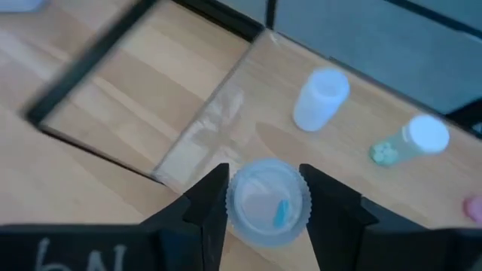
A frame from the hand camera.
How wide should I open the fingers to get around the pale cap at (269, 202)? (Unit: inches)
1.2 in
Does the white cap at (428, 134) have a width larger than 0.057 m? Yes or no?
no
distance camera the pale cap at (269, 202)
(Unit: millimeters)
The pale cap at (269, 202) sits about 88 mm away.
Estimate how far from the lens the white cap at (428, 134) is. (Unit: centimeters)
Maybe 16.6 cm.
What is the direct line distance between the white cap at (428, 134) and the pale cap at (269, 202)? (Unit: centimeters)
It's about 14.4 cm.
